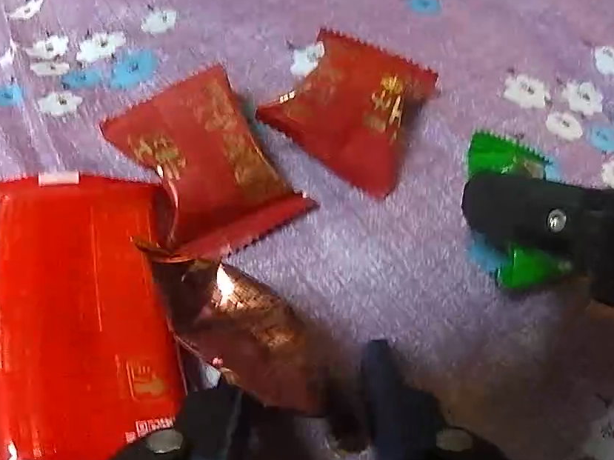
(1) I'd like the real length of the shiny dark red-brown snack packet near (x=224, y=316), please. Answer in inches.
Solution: 2.1 in
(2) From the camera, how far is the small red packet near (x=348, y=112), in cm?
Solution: 14.8 cm
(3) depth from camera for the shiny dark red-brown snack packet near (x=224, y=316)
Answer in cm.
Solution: 10.3 cm
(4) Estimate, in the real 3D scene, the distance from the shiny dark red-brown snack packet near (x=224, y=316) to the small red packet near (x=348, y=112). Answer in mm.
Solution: 82 mm
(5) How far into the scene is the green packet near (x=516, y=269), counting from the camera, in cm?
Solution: 11.7 cm
